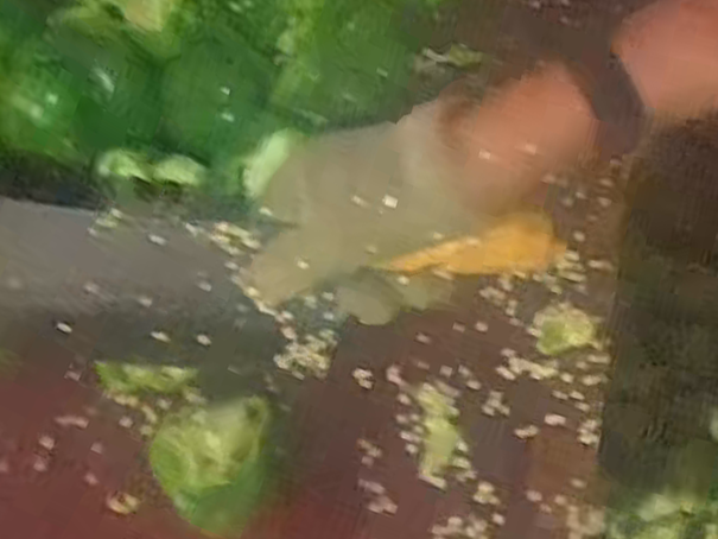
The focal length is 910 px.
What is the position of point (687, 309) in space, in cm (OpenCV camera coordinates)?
(22.9, 2.8, 60.7)

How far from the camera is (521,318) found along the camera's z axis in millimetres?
452

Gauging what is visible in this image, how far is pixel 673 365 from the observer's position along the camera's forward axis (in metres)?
0.614

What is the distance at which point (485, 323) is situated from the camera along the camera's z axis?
45.5 cm

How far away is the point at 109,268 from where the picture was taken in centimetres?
42.5

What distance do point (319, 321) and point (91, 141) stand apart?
13.7 cm

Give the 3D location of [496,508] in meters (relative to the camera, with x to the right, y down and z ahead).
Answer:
(0.065, 0.113, 0.424)

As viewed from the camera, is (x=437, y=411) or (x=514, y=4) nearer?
(x=437, y=411)

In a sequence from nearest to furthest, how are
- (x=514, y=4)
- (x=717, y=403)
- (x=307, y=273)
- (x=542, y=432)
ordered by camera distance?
(x=307, y=273) < (x=542, y=432) < (x=514, y=4) < (x=717, y=403)

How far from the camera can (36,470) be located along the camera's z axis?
472mm

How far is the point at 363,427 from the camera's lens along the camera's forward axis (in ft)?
1.467

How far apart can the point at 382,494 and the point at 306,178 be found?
0.509 feet

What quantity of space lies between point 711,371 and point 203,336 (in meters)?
0.352

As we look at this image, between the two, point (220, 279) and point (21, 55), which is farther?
point (21, 55)

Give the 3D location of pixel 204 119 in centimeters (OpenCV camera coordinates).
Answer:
(-7.5, -7.5, 47.6)

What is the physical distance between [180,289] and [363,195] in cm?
10.5

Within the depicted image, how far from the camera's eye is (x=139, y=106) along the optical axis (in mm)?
461

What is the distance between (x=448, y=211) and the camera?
375 mm

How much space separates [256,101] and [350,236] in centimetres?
11.6

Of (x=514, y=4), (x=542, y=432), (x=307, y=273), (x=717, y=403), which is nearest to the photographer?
(x=307, y=273)

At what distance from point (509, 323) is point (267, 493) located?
0.465 ft

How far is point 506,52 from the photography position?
1.608 ft
